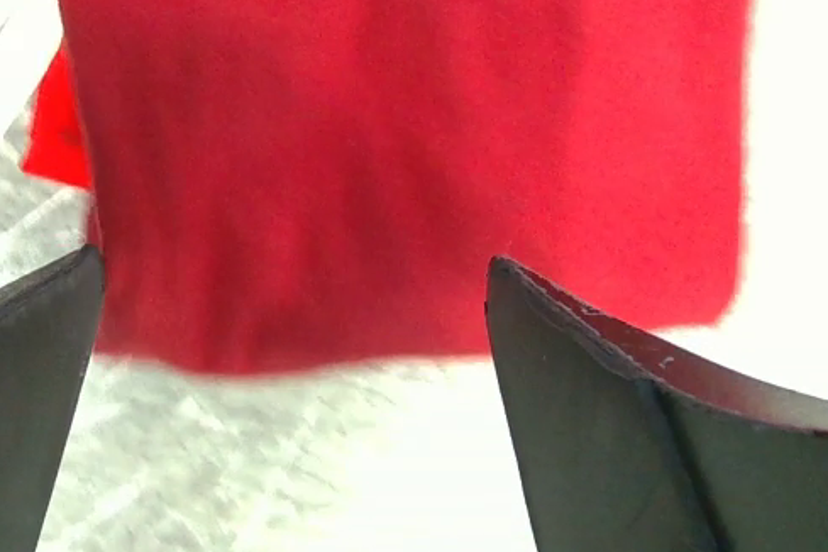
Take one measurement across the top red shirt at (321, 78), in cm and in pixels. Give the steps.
True size ≈ 27.5 cm
Edges: (44, 78), (744, 78)
Size in the image = 744 − 44 = 700 px
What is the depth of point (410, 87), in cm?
22.7
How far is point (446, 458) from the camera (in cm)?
34.4
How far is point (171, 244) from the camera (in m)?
0.208
